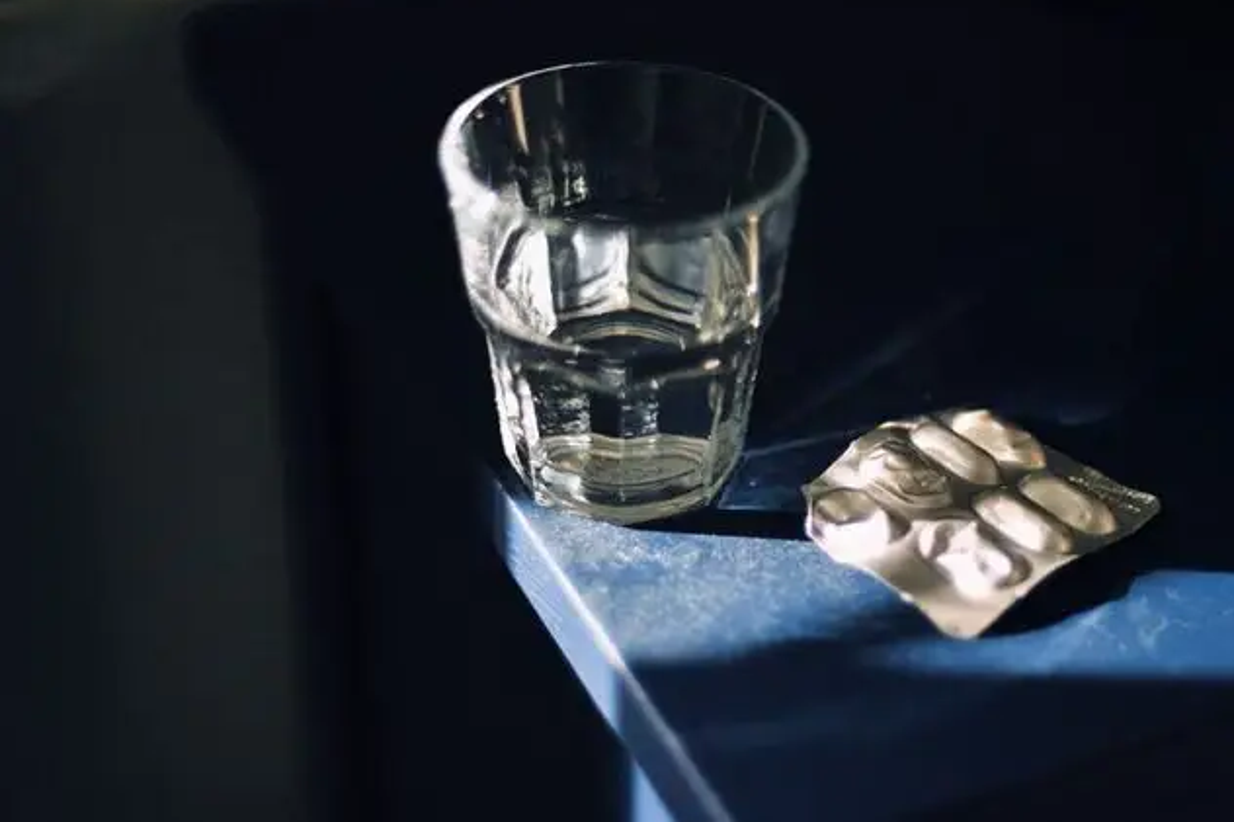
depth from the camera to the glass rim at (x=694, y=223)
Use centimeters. The camera is 70.5 cm from the glass rim at (x=694, y=223).
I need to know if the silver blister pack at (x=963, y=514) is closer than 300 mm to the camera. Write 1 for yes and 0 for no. 0
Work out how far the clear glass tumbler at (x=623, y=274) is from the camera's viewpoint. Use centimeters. It's roughly 76.4 cm from the lens.
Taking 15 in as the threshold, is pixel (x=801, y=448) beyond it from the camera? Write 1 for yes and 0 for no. 1
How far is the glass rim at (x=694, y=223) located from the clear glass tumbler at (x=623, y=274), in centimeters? roughly 6.2 cm
